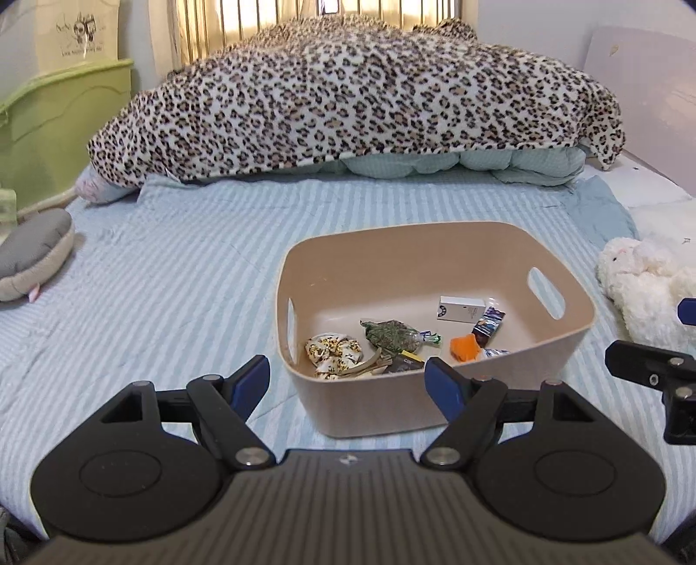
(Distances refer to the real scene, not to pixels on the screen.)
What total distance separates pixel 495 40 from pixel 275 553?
4.925 ft

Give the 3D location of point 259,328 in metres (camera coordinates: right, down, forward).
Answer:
(-0.111, 0.057, 0.388)

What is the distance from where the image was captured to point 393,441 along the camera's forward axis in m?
0.28

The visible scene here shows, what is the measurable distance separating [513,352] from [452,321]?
7.18 inches

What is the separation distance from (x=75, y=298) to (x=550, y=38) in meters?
1.78

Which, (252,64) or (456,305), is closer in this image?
(456,305)

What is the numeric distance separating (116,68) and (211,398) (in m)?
1.51

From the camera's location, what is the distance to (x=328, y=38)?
2.145 ft

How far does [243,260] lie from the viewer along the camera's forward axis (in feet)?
1.65

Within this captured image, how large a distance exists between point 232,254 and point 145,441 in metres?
0.49

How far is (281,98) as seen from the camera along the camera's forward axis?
0.64m

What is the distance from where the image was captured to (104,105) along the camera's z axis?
858 millimetres

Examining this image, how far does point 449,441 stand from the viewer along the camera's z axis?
6.5cm

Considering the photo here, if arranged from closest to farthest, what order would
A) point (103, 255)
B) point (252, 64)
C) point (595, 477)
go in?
1. point (595, 477)
2. point (103, 255)
3. point (252, 64)

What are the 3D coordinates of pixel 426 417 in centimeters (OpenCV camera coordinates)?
(6.9, 12.0, 26.5)

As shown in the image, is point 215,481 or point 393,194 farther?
point 393,194

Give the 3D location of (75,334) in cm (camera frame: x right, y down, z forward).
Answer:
(-42.6, 8.0, 36.4)

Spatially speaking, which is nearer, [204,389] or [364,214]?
[204,389]

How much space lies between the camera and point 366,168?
746mm

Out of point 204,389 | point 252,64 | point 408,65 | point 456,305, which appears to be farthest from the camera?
point 252,64

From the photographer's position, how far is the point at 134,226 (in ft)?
1.95

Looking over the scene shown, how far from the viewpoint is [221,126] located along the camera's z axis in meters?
0.68

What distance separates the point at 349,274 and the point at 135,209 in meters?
0.65
